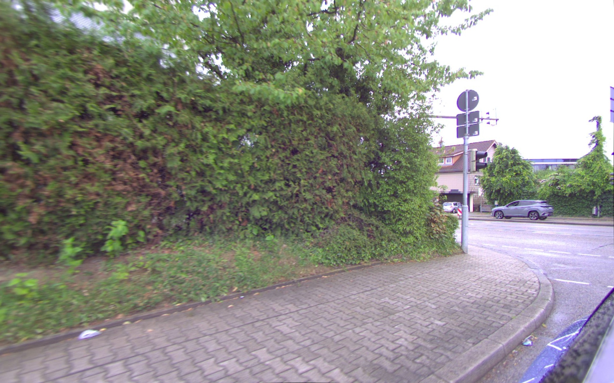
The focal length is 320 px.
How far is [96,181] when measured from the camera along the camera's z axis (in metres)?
3.51

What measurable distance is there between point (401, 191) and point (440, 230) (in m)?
2.11

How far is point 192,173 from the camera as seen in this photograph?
4208 mm

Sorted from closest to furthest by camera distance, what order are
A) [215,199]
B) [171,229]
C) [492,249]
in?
[215,199]
[171,229]
[492,249]

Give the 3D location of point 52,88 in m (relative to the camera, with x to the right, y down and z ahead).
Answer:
(-2.55, -0.97, 3.23)

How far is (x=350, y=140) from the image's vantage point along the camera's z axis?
5915 millimetres

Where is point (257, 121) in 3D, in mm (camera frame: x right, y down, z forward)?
(-666, -950, 4710)

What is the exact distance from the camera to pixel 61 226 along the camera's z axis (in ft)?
11.3

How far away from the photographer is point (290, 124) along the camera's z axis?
16.2 feet

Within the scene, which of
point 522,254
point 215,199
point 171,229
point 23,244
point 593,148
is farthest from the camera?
point 593,148

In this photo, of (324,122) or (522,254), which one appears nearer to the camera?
(324,122)

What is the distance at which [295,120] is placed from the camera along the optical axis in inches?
196

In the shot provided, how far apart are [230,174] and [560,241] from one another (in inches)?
521

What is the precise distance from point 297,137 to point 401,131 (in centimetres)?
291

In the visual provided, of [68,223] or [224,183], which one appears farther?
[224,183]

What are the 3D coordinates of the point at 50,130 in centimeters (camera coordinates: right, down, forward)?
(-253, -56, 318)

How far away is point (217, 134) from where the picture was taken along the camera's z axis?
442cm

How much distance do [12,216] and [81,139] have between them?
94 centimetres

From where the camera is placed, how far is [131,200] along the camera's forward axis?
12.5ft

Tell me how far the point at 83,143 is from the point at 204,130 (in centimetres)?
140

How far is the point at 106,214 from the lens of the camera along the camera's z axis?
3.63 meters

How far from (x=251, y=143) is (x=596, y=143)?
121 feet

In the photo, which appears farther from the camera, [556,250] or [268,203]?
[556,250]
